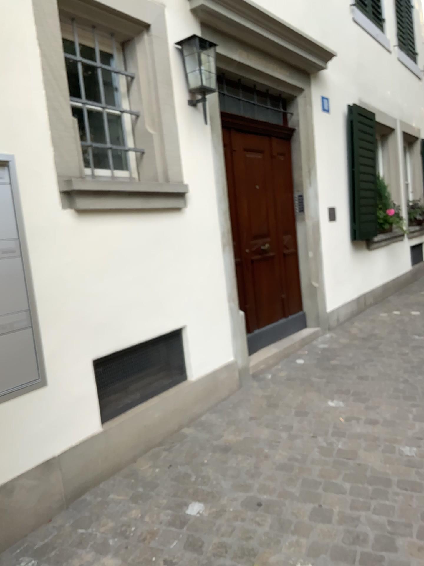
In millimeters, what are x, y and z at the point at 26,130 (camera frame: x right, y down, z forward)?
(-839, -665, 2162)

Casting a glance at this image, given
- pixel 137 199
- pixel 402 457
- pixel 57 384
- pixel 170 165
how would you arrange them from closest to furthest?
1. pixel 57 384
2. pixel 402 457
3. pixel 137 199
4. pixel 170 165

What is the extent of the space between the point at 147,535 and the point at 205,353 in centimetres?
148

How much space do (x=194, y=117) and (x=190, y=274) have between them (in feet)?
3.57

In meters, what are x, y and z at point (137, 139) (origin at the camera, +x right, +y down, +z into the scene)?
(-0.46, -0.85, 2.96)

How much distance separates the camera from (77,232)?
7.84 feet

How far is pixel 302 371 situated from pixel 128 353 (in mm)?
1618

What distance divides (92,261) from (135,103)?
1126 mm

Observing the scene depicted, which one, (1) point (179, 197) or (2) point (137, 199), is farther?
(1) point (179, 197)

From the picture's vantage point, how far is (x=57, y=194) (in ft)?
7.52

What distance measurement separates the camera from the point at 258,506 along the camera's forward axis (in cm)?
208

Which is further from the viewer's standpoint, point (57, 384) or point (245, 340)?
point (245, 340)

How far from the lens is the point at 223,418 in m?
3.03

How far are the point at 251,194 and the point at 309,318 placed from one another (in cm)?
143

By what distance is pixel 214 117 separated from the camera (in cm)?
340

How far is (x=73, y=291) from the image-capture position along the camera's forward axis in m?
2.35

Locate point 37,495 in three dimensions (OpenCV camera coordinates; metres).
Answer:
(-0.78, 0.98, 2.13)

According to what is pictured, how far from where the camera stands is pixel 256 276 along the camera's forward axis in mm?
4238

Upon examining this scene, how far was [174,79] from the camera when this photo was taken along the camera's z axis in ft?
10.1

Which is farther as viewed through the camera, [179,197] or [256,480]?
[179,197]

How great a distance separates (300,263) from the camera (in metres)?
4.75

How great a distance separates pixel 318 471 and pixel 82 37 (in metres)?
2.65

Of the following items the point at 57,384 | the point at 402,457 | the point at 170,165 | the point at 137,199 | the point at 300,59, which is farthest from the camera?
the point at 300,59
